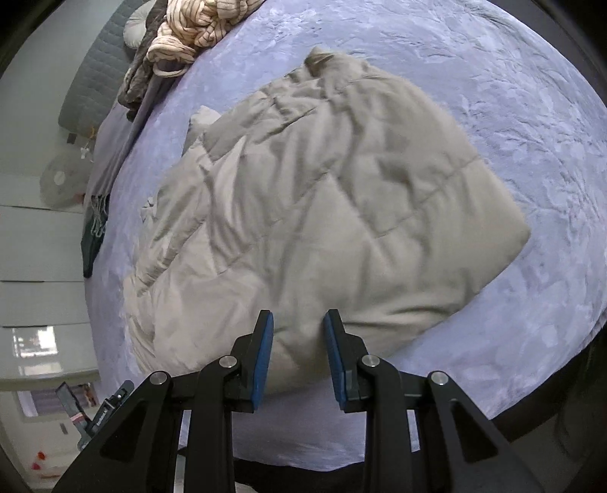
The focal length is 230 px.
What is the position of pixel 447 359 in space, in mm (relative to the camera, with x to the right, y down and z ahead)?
(124, 85, 154)

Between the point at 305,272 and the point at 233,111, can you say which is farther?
the point at 233,111

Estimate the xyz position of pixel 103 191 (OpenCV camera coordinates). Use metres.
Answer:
(-0.711, -0.242, 0.604)

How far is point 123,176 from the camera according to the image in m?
0.49

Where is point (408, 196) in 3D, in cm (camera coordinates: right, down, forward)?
(6.1, -3.4, 11.8)

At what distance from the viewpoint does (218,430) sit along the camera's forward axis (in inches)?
1.78

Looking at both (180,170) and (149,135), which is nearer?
(180,170)

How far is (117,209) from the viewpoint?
18.92 inches

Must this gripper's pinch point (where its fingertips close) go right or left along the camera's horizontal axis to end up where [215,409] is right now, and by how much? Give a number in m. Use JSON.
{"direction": "left", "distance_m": 0.025}

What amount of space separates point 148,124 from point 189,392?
0.68 m

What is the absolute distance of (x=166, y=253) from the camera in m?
0.25

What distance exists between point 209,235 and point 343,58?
20.3cm

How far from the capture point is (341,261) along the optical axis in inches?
5.06

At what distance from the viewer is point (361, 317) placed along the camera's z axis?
127 mm

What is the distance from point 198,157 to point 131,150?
1.647ft

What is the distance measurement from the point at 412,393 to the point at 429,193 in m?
0.10

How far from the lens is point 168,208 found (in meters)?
0.26

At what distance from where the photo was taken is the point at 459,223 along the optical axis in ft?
0.34

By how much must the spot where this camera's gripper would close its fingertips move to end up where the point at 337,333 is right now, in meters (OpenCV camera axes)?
(0.015, -0.004, -0.032)

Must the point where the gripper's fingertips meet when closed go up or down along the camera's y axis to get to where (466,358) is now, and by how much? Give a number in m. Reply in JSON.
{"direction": "down", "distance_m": 0.048}

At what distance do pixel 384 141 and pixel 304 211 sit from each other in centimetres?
7.1

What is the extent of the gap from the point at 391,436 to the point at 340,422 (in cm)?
18.3

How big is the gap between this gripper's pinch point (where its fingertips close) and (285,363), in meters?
0.04

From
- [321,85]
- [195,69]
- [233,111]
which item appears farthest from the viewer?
[195,69]

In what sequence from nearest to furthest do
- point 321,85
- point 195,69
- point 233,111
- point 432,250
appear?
point 432,250 < point 321,85 < point 233,111 < point 195,69

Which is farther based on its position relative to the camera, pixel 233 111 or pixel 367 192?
pixel 233 111

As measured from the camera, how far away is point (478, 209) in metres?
0.10
